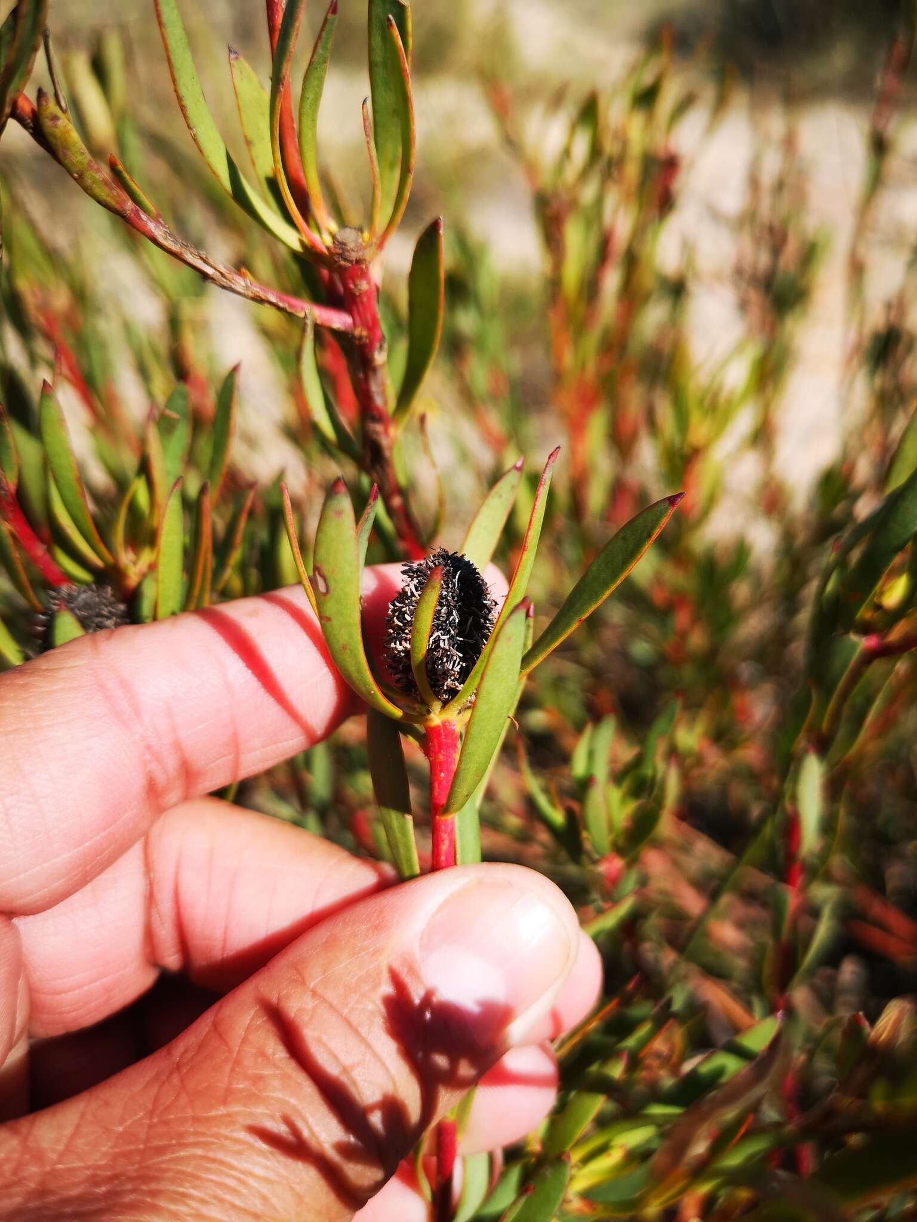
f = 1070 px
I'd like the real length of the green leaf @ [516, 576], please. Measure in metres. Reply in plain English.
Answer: It comes to about 0.023 m.
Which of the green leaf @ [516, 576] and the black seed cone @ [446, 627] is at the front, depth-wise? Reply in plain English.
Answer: The green leaf is nearer.
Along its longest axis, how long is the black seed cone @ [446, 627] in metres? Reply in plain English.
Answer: Maybe 0.015 m.
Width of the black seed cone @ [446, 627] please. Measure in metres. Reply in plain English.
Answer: About 0.010 m.
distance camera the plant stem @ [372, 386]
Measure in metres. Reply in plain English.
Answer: Roughly 0.107 m from the viewpoint.
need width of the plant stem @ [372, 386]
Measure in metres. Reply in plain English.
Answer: I'd put it at 0.003 m.
